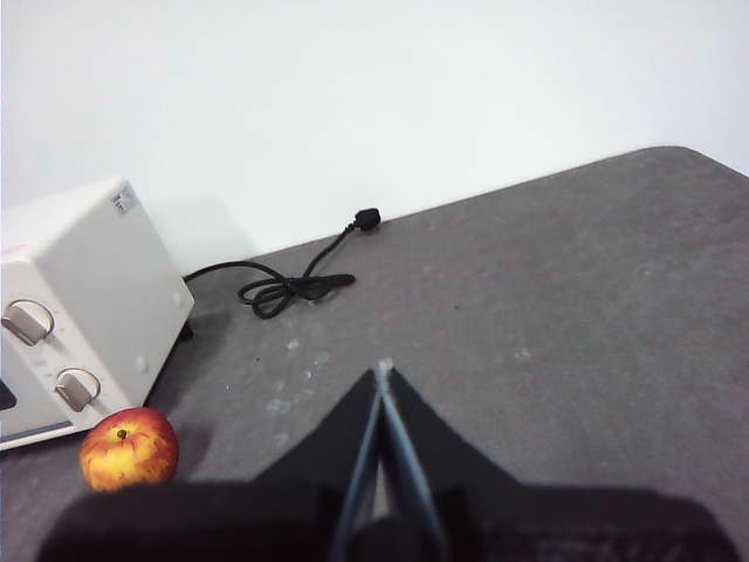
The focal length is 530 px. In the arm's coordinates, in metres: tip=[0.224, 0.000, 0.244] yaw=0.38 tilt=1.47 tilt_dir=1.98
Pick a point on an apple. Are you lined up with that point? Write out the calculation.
Apple: pixel (131, 447)
Where the gripper would land if lowered vertically: below the image
Error right in the image ~ -0.245 m
Error up in the image ~ 0.212 m
Image right, in the arm's axes = (cos(yaw), sin(yaw)) = (cos(0.38), sin(0.38)) = (0.929, 0.371)
Image up, in the arm's axes = (-sin(yaw), cos(yaw)) = (-0.371, 0.929)
Move = error right * image right + error up * image up = -0.245 * (0.929, 0.371) + 0.212 * (-0.371, 0.929) = (-0.306, 0.106) m
Target = tip + move = (0.224, 0.000) + (-0.306, 0.106) = (-0.082, 0.106) m
Length of the move = sqrt((-0.306)**2 + 0.106**2) = 0.324 m
Lined up (within 0.02 m)? 0.324 >= 0.02, so no
